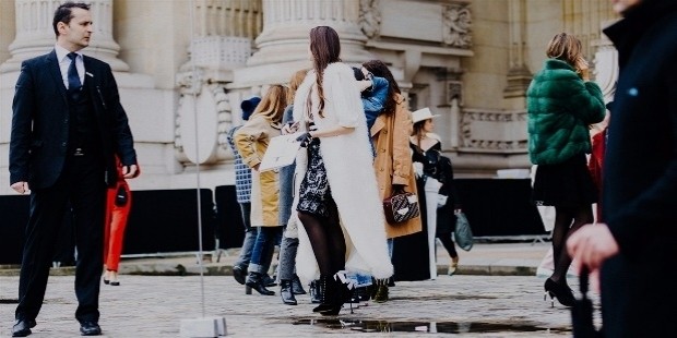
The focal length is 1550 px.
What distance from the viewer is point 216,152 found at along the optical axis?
20.4 meters

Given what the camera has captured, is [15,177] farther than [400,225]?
No

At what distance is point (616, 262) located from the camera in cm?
374

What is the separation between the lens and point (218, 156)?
20453 mm

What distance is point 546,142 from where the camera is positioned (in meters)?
10.2

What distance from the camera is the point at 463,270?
1617 centimetres

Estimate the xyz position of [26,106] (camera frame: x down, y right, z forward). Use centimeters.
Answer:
(-37, -183, 912)

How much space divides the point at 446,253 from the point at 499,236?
5.18 ft

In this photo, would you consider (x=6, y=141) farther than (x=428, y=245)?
Yes

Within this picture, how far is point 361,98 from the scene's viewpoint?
11.1 metres

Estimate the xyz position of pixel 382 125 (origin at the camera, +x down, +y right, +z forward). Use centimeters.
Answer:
(-31, 32, 1134)

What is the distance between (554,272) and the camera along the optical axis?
10227 millimetres

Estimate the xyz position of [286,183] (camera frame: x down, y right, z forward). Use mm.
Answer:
(111, -392, 11742)

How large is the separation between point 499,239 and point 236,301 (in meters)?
9.71

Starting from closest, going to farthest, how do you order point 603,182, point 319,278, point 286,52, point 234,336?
point 603,182
point 234,336
point 319,278
point 286,52

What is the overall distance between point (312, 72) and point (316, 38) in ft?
1.07

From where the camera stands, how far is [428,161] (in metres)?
14.3

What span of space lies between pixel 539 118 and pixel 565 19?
14.6 meters

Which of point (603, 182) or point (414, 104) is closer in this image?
point (603, 182)

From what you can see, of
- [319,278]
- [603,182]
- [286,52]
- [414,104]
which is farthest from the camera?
[414,104]

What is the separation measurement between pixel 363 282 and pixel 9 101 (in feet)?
34.7

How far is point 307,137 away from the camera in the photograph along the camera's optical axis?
33.8 feet

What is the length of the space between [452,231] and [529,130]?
633 cm
